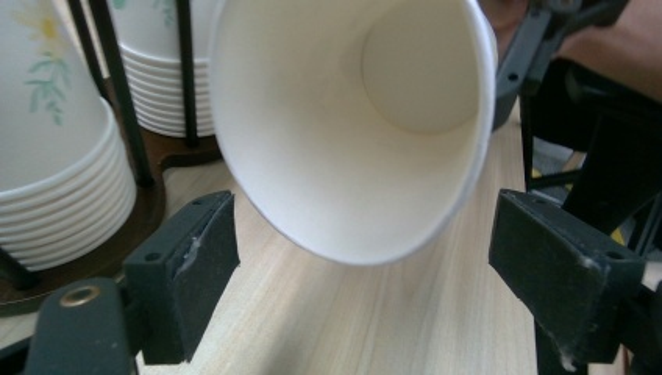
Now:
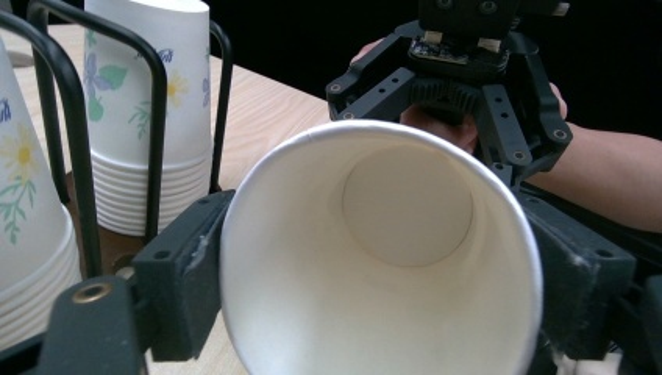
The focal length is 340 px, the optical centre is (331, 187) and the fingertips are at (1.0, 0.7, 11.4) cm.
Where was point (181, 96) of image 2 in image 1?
out of view
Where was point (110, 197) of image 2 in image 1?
[146, 96]
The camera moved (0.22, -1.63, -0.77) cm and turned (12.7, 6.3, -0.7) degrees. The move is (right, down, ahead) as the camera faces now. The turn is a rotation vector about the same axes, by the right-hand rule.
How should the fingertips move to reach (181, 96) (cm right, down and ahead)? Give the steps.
Match in image 1: out of view, so can't triangulate
Depth ≈ 17.3 cm
Right of the camera = (x - centre x) · depth / focal length = (181 - 331) · 17.3 / 340 = -7.6 cm
Down from the camera = (y - centre y) · depth / focal length = (96 - 187) · 17.3 / 340 = -4.6 cm
From the fingertips = (right, down, depth) - fingertips = (-7.6, -4.6, 17.3) - (1.0, 0.7, 11.4) = (-8.6, -5.3, 5.9) cm
Between the fingers? no
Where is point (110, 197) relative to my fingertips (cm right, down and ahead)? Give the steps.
Match in image 1: (146, 96)
Lens distortion: small
Corrected for the turn = (146, 96) rotated by (-12.7, -6.3, 0.7) degrees = (103, 168)
Parallax in y = 168 - 197 = -29 px
Pixels from centre = 168 - 187 = -19 px
Depth = (focal length · move down - pixels from centre · move ahead) / parallax = (340 · (-1.63) - (-19) · (-0.77)) / (-29) = (-554.2 - 14.63) / (-29) = -568.83 / (-29) = 19.6 cm
Right of the camera ≈ -12.9 cm
Down from the camera ≈ 0.6 cm
From the fingertips = (right, down, depth) - fingertips = (-12.9, 0.6, 19.6) - (1.0, 0.7, 11.4) = (-13.9, -0.1, 8.2) cm
Between the fingers? no
